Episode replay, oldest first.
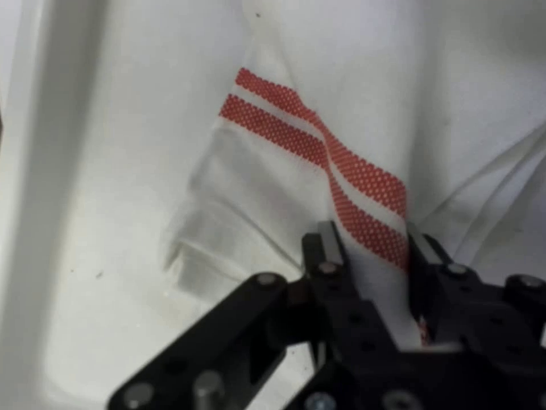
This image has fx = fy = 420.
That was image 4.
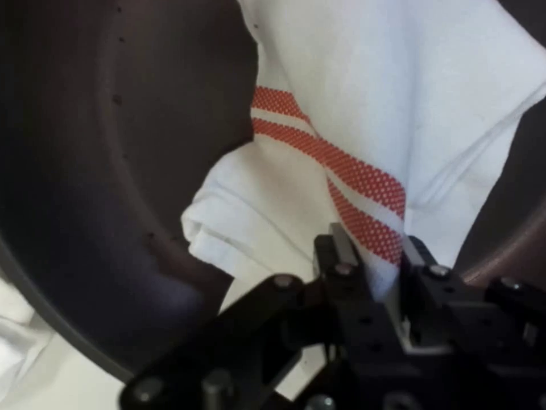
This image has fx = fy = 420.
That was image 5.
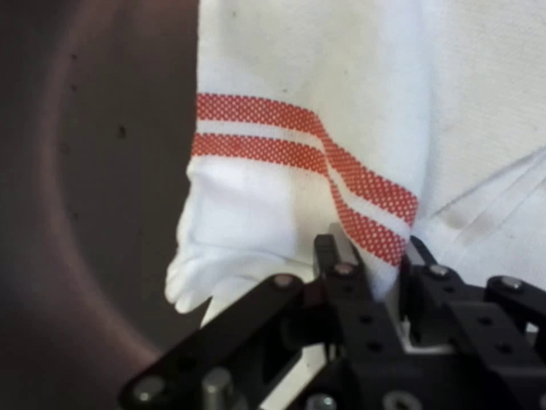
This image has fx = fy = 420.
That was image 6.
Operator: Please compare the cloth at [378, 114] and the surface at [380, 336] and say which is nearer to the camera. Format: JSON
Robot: {"result": "surface at [380, 336]"}
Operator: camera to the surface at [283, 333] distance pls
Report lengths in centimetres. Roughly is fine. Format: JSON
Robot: {"result_cm": 12}
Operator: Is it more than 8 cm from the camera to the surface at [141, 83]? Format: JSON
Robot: {"result": true}
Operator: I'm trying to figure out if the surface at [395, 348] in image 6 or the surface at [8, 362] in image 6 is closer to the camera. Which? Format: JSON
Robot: {"result": "surface at [395, 348] in image 6"}
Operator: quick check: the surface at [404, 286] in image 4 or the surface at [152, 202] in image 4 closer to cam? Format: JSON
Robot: {"result": "surface at [404, 286] in image 4"}
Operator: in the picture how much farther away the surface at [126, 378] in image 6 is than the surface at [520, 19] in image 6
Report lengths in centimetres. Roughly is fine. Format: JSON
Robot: {"result_cm": 6}
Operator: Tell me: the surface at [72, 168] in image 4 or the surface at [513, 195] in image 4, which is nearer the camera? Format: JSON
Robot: {"result": "surface at [513, 195] in image 4"}
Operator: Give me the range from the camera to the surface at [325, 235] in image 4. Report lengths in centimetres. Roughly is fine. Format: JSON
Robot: {"result_cm": 16}
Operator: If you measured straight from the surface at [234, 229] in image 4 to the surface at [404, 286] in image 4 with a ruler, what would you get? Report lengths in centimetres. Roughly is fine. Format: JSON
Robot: {"result_cm": 8}
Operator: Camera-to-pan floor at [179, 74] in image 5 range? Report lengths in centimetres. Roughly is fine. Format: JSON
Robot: {"result_cm": 20}
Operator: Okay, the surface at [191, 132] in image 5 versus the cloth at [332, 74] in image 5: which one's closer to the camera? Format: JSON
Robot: {"result": "cloth at [332, 74] in image 5"}
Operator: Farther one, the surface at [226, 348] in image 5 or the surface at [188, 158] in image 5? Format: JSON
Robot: {"result": "surface at [188, 158] in image 5"}
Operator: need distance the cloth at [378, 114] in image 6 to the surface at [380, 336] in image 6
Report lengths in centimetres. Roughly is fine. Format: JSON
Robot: {"result_cm": 8}
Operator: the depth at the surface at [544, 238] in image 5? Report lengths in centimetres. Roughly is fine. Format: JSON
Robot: {"result_cm": 22}
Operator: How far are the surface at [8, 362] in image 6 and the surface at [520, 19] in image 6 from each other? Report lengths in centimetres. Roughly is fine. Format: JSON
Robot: {"result_cm": 23}
